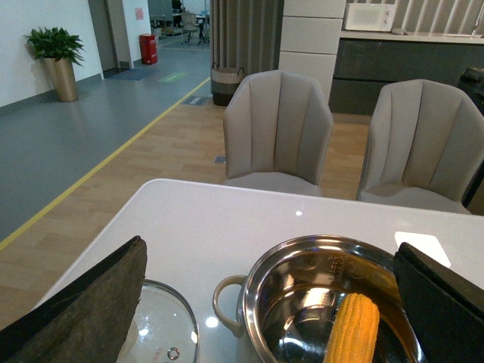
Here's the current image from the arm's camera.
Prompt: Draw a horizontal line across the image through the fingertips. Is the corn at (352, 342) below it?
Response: yes

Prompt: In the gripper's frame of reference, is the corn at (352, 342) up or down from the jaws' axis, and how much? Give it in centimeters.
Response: 20.7 down

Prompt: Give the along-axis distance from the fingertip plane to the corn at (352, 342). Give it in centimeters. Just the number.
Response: 9.8

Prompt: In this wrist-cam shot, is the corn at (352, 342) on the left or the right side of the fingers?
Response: right

